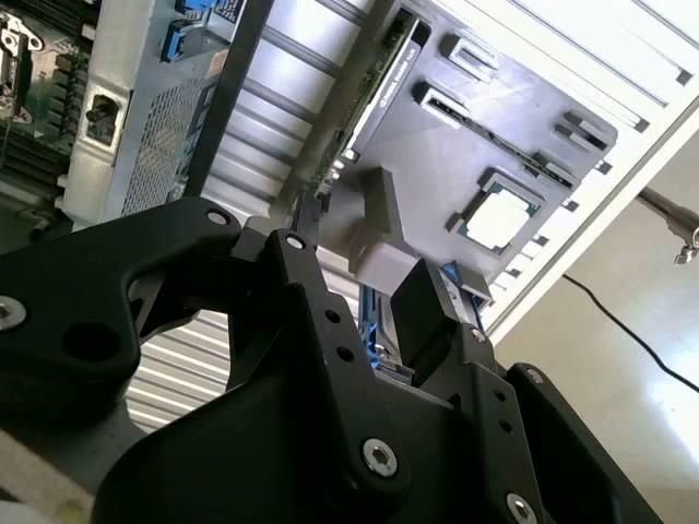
| pixel 170,83 camera depth (mm) | 209 |
| depth of pixel 616,67 (mm) | 319 |
| distance from pixel 458,54 to pixel 271,230 (mm) | 234 |
